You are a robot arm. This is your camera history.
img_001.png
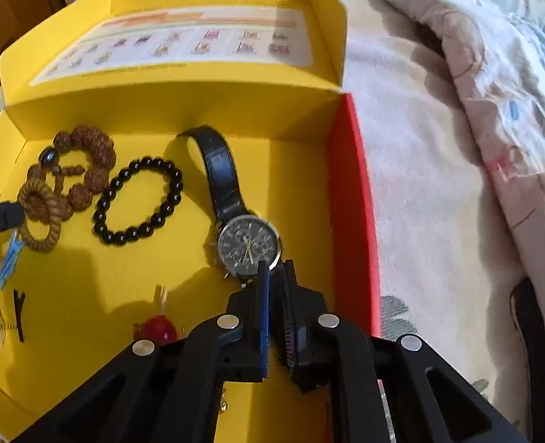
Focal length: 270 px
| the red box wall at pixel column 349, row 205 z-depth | 14.3 centimetres. |
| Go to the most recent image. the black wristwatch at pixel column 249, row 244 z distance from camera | 15.4 centimetres. |
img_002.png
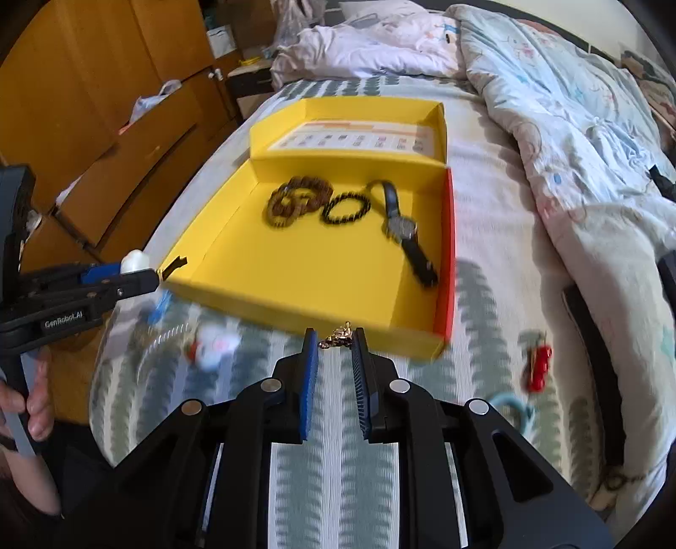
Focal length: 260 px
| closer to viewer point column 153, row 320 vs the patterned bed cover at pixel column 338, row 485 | The patterned bed cover at pixel column 338, row 485. |
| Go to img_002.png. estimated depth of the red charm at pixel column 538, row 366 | 19.6 centimetres. |
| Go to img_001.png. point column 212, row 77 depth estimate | 15.7 centimetres. |
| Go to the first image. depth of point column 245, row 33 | 20.1 centimetres. |
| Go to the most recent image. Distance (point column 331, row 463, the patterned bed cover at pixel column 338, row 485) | 2.5 centimetres. |
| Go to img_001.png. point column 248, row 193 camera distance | 17.9 centimetres. |
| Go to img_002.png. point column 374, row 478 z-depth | 18.2 centimetres. |
